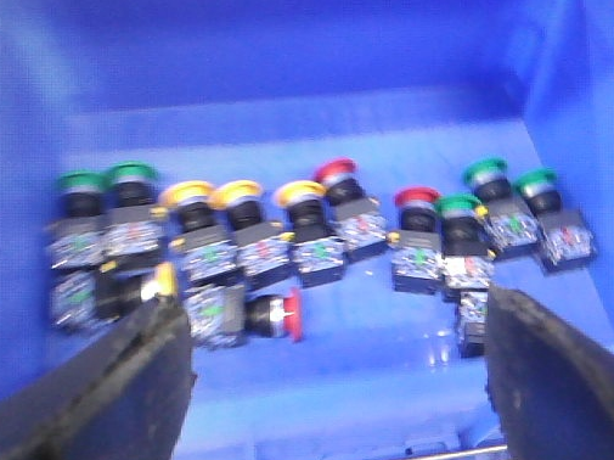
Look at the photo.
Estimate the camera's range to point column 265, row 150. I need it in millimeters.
501mm or so.
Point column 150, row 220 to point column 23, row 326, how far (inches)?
It's about 4.1in.
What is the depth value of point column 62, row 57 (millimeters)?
It's about 450mm away.
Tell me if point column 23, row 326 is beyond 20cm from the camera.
Yes
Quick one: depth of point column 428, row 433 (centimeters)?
That's 37.3cm.
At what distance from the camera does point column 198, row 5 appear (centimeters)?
Approximately 42.7cm.
